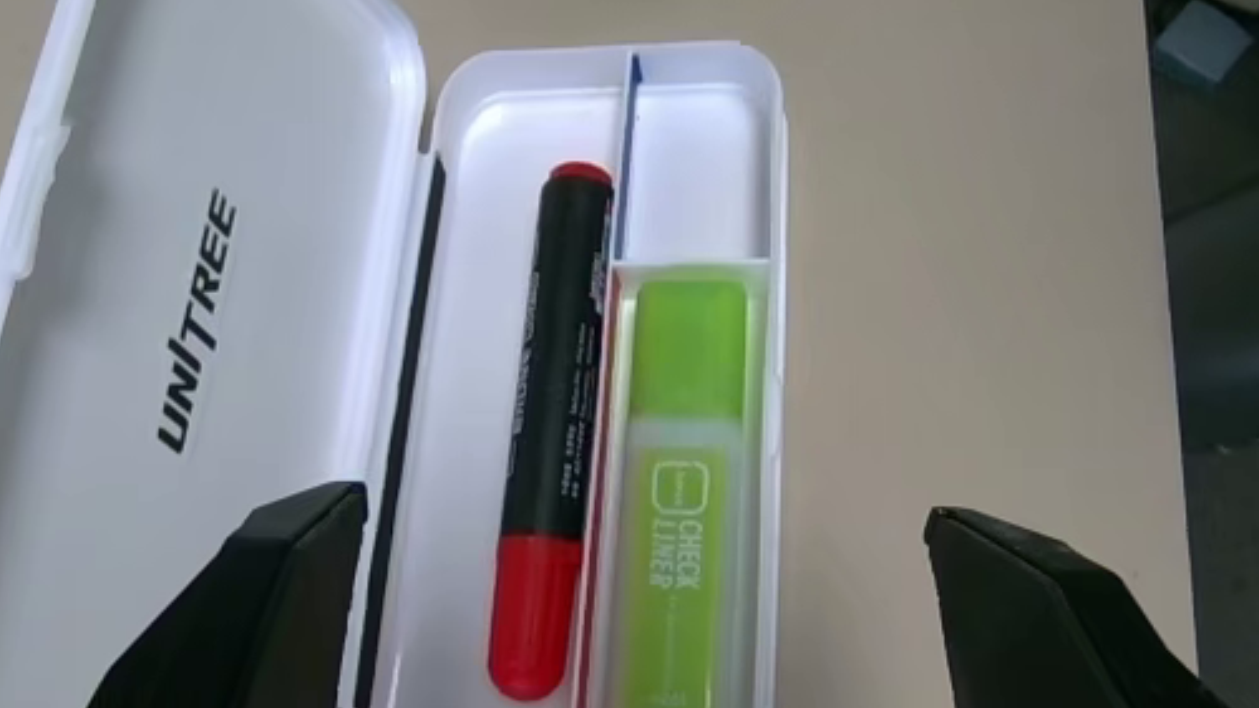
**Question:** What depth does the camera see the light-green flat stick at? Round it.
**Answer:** 21 centimetres

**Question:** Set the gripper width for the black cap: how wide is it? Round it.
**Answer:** 2 centimetres

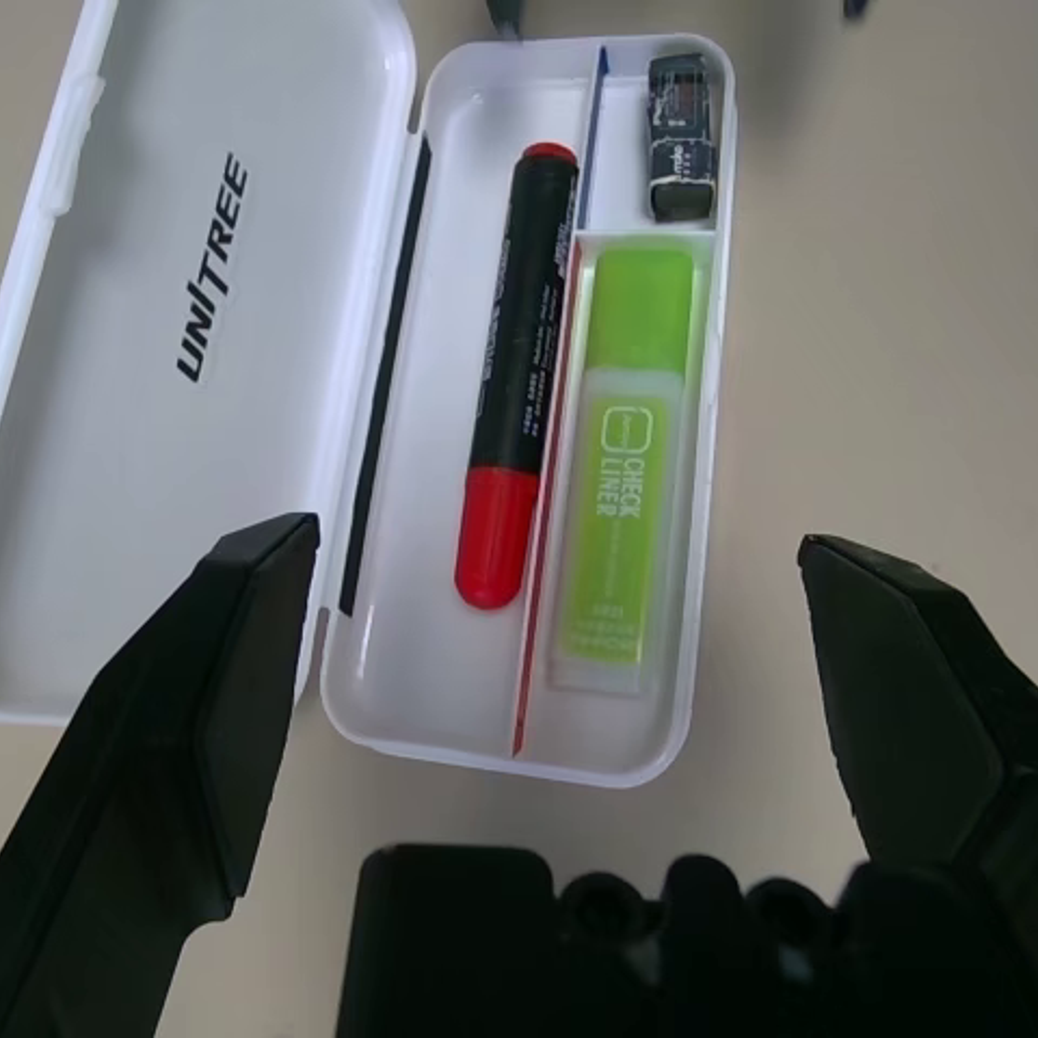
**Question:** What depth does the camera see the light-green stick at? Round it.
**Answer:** 20 centimetres

